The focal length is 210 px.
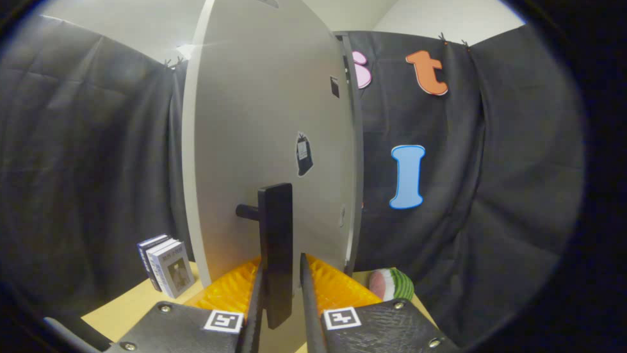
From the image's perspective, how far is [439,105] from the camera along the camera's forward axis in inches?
28.42

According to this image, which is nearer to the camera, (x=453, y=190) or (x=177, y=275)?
(x=177, y=275)

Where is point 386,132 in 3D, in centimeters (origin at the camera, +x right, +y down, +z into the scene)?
(29.3, -19.7, 78.2)

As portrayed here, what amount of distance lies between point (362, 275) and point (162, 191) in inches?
41.34

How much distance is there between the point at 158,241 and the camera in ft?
1.911

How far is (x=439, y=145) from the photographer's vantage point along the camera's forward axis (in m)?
0.754

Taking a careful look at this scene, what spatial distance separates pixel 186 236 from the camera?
0.902 m

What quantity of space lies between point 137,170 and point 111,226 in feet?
1.086

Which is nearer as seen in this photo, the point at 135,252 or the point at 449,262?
the point at 135,252

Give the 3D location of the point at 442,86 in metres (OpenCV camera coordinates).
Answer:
(0.575, -0.435, 0.700)

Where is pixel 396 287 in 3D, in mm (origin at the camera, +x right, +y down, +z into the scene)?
(289, 417, 564)

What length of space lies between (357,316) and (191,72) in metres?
0.169

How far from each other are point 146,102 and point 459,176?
1495 mm

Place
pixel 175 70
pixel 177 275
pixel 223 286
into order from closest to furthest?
pixel 223 286 < pixel 177 275 < pixel 175 70

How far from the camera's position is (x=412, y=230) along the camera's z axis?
82.9 centimetres

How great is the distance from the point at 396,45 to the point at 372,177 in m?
0.692

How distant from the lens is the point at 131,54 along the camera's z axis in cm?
54.7

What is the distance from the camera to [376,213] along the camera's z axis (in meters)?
0.842

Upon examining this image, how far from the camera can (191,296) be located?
0.587m

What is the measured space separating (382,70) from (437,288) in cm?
128.0

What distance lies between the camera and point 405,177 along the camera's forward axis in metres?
0.799

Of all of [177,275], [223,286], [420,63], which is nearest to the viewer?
[223,286]

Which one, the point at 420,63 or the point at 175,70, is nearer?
the point at 420,63
